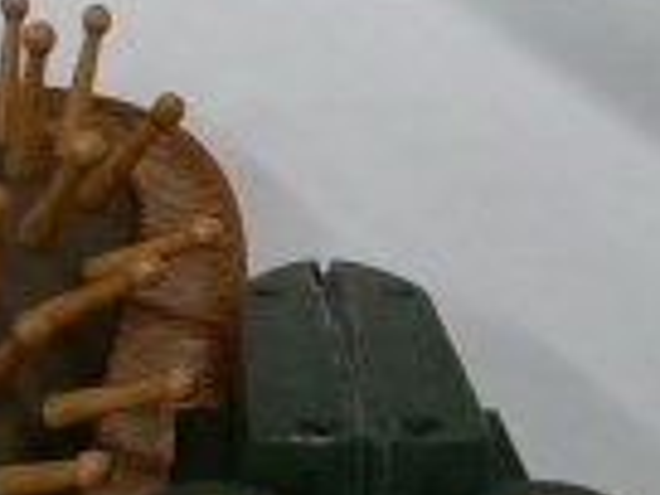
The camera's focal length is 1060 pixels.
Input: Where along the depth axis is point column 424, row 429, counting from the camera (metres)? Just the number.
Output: 0.072
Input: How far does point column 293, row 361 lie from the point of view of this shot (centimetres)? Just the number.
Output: 8.0
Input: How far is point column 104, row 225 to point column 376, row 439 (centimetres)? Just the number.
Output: 4.0
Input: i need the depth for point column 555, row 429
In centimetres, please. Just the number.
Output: 11.5
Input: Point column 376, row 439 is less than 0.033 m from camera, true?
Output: no
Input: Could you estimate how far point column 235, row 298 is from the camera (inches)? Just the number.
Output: 3.6
